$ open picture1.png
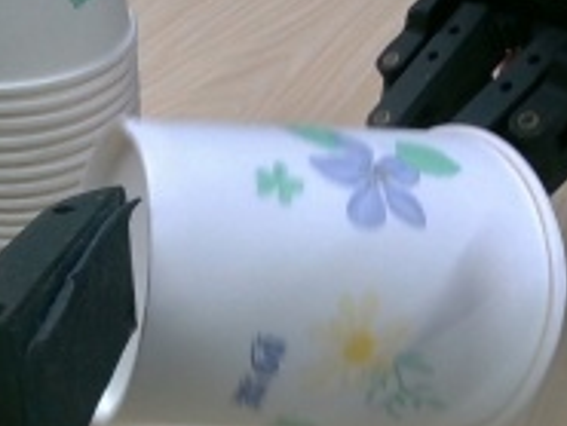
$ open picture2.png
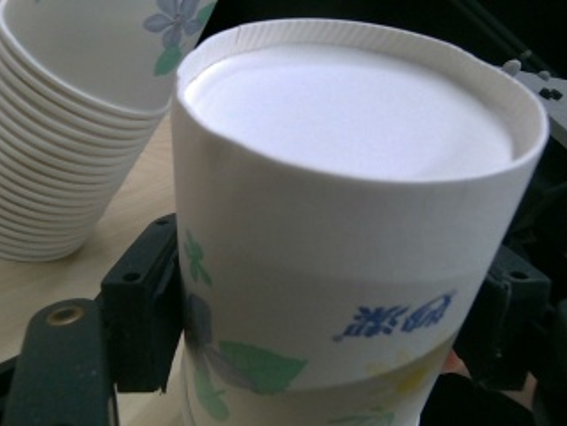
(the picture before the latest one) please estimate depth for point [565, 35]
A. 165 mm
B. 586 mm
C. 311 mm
A.

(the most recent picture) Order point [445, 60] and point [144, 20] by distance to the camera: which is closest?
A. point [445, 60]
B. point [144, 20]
A.

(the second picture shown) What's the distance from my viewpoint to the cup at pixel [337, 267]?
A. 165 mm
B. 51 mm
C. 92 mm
B.

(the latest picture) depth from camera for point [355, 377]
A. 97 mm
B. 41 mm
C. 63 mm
C.

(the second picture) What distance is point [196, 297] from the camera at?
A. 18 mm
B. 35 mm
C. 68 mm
C.

